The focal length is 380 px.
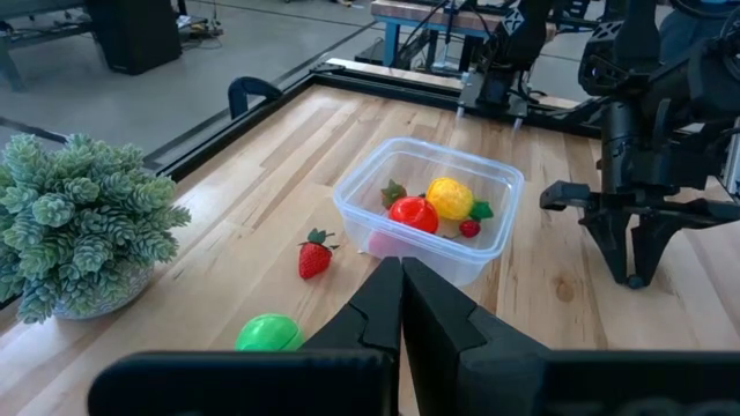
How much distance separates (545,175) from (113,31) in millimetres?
3581

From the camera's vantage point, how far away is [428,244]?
13.17 inches

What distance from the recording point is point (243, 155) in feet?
1.77

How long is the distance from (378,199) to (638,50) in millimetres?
324

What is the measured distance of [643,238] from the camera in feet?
1.25

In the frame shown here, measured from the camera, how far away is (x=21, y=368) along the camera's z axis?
28.0 cm

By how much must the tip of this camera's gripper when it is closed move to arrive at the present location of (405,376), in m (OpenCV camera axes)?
(0.016, 0.113, 0.189)

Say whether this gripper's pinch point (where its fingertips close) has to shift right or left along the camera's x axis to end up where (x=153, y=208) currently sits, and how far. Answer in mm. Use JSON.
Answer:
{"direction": "left", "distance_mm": 176}

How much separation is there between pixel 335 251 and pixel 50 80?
366.1 cm

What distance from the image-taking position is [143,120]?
2468 millimetres

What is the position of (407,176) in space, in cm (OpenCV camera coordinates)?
(4.7, -4.8, 50.8)

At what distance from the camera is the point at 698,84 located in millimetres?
319

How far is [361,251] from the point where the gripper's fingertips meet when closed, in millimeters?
299

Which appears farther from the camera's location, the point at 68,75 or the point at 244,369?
the point at 68,75

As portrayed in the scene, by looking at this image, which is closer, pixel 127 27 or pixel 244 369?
pixel 244 369

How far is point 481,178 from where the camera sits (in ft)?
1.50

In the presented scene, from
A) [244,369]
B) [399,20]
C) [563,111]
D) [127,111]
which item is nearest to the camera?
[244,369]

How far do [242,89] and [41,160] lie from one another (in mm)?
447

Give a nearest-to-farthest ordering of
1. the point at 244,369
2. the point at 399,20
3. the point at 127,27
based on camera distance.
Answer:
1. the point at 244,369
2. the point at 399,20
3. the point at 127,27

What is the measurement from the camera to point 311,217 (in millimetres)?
444

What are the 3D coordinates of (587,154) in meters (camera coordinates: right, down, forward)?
(0.358, -0.096, 0.620)

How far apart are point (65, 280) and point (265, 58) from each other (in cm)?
376.1

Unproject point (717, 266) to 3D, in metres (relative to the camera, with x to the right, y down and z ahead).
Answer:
(0.390, 0.062, 0.420)

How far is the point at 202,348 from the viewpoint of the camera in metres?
0.30

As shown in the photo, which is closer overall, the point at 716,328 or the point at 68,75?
the point at 716,328

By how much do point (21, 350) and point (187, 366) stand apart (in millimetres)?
375

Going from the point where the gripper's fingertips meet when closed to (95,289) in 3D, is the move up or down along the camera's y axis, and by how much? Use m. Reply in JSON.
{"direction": "down", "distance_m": 0.036}
